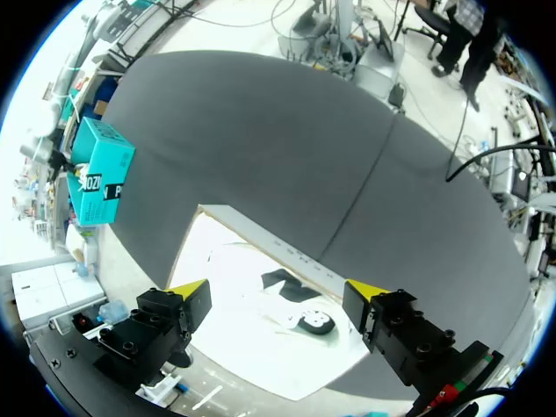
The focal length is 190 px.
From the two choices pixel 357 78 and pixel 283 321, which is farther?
pixel 357 78

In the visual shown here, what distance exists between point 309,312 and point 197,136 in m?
0.43

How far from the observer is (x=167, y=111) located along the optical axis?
423 mm

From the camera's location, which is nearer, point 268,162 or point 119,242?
point 268,162

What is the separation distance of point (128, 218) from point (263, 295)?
0.51 meters

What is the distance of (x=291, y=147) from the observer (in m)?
0.35

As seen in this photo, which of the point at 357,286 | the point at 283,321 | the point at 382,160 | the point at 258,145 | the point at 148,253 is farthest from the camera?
the point at 148,253

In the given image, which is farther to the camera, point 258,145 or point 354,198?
point 258,145

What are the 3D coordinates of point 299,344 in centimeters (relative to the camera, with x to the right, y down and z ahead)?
(3.4, 22.2, 24.2)

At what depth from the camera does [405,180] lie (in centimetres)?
30.0

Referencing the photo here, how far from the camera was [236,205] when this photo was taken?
37.0cm

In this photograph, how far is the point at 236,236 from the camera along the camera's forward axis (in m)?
0.26

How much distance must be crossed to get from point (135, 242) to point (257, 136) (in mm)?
481

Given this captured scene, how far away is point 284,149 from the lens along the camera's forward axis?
0.35 m

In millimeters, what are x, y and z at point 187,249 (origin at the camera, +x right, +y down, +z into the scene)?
(-154, 69, 283)

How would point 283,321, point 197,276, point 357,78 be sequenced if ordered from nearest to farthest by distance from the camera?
point 283,321 < point 197,276 < point 357,78

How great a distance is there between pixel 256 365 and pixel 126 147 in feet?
2.19

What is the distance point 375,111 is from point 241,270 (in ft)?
1.30

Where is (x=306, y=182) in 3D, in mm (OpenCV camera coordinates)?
(52, -49, 341)

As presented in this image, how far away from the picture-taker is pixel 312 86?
1.109ft

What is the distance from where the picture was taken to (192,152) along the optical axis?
396 millimetres

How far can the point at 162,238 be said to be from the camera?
41.7 centimetres

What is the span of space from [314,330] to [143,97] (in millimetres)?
855
